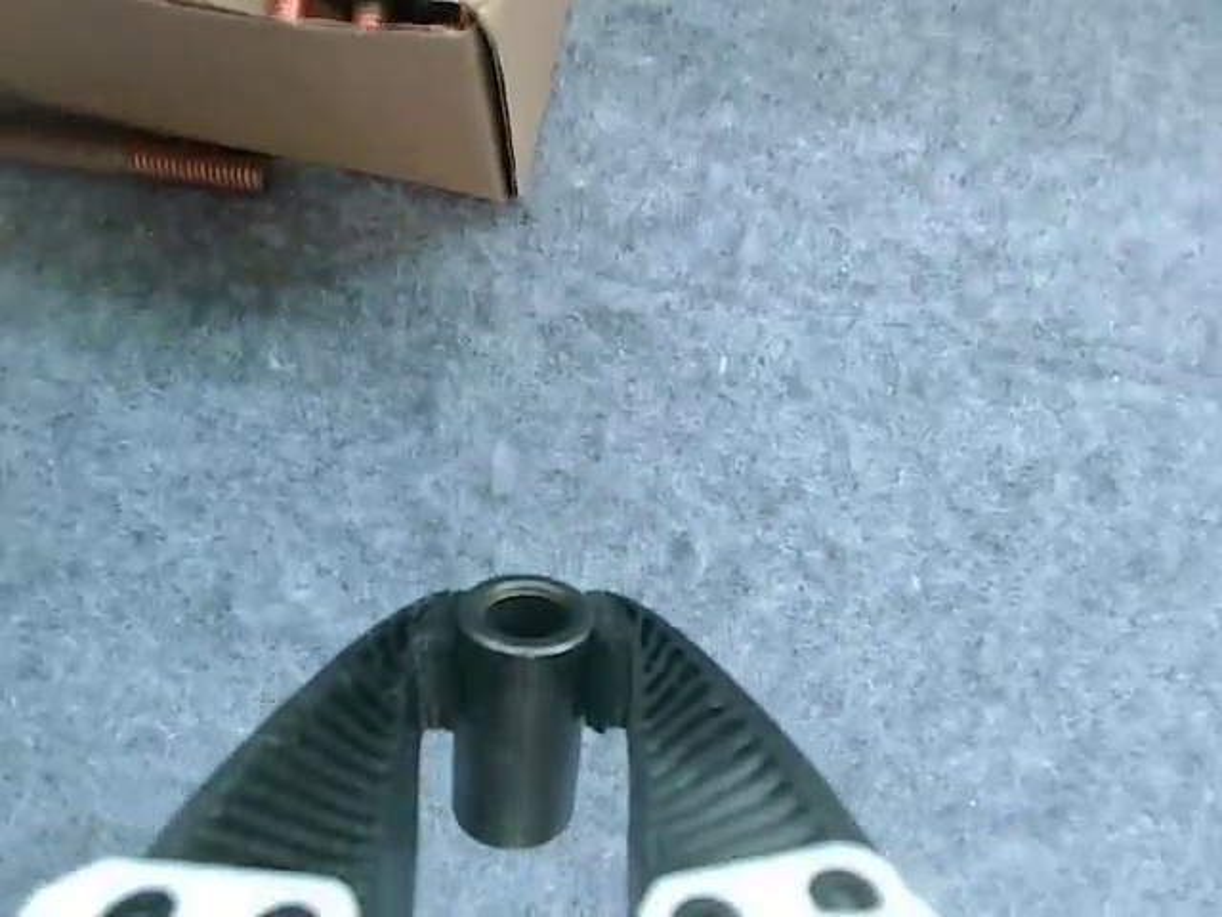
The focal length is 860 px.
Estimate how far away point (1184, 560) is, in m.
0.186
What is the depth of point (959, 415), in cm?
19.0
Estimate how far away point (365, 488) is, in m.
0.187
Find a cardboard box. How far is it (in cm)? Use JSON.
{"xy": [440, 104], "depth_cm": 15.1}
